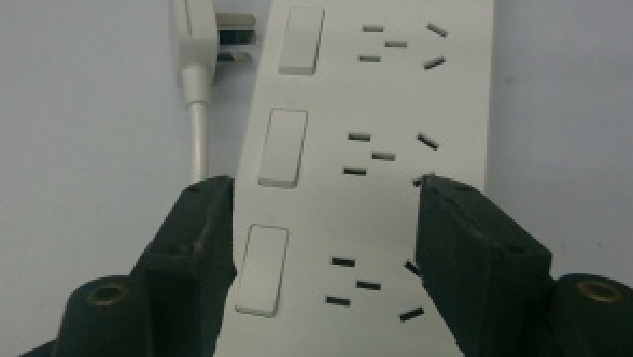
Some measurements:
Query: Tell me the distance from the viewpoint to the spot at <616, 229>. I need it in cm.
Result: 17.2
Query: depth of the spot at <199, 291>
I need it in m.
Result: 0.070
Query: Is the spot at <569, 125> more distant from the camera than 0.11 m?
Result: yes
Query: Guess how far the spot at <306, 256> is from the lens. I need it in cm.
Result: 15.6
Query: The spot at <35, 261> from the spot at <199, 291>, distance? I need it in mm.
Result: 162
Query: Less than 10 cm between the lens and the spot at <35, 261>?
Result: no
